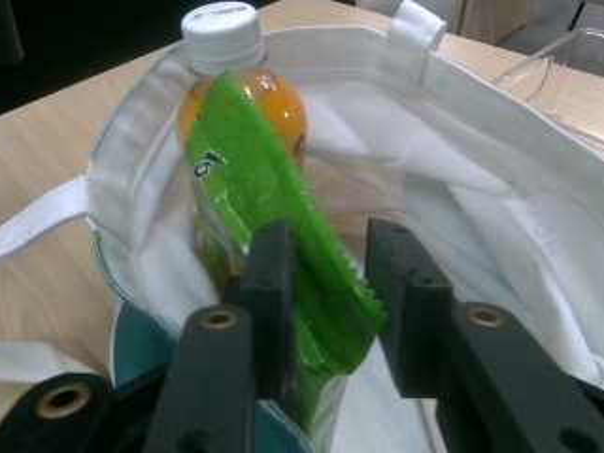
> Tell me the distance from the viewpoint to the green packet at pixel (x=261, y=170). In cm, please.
12.3 cm
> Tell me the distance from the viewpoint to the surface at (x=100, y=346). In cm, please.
24.8 cm
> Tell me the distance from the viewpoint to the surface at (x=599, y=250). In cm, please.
16.7 cm
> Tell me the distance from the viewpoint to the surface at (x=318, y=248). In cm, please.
9.9 cm
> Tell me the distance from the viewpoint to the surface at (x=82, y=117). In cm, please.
43.0 cm
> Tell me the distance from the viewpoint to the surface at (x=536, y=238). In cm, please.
19.2 cm
